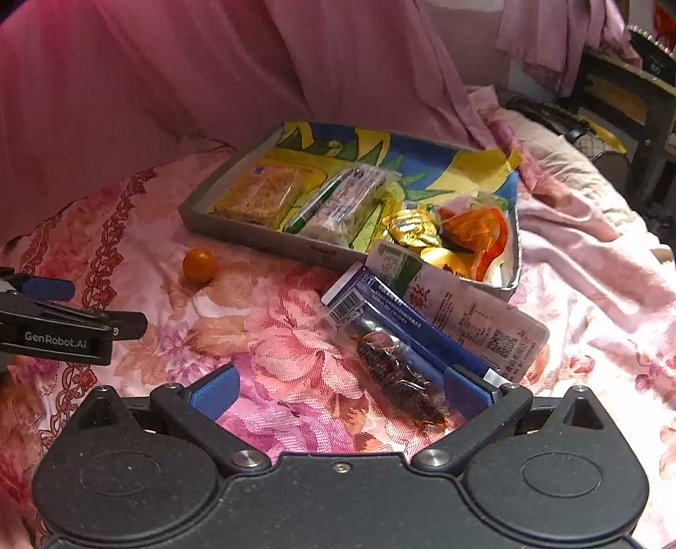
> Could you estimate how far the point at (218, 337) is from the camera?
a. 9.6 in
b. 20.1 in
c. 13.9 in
a
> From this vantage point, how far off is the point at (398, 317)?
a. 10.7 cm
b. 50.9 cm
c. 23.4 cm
c
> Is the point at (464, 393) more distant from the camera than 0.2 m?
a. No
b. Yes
a
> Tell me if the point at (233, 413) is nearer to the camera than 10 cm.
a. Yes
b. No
b
